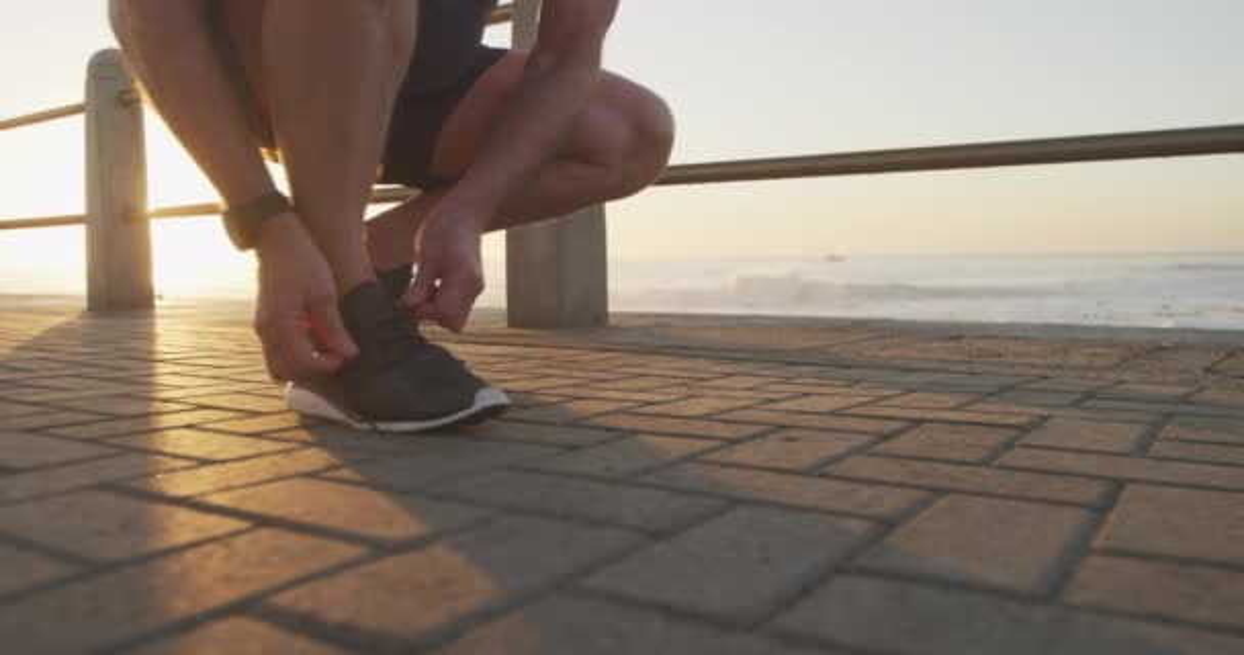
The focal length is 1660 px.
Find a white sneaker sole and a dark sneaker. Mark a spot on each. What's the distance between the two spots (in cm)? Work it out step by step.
White sneaker sole: at (340, 416), depth: about 177.4 cm
Dark sneaker: at (395, 375), depth: about 172.6 cm
Offset across the image: about 8.0 cm
Depth offset = 177.4 - 172.6 = 4.8 cm
Total distance = sqrt(offset across the image^2 + depth offset^2) = sqrt(8.0^2 + 4.8^2) = 9.3 cm
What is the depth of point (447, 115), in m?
2.096
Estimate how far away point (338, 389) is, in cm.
175.9
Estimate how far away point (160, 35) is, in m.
1.777
